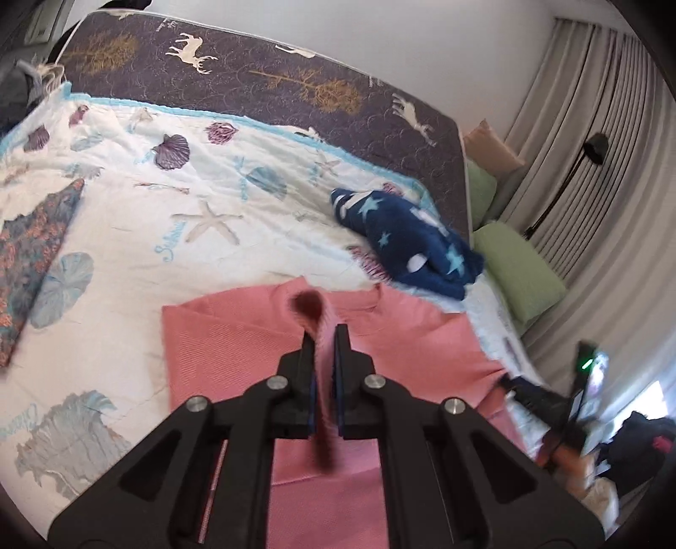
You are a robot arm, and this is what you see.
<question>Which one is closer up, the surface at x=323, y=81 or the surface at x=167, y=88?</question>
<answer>the surface at x=167, y=88</answer>
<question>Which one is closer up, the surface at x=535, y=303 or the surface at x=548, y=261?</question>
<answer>the surface at x=535, y=303</answer>
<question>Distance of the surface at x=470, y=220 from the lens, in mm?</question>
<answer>1004 mm</answer>
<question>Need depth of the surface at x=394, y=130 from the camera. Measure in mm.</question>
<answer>902 mm</answer>
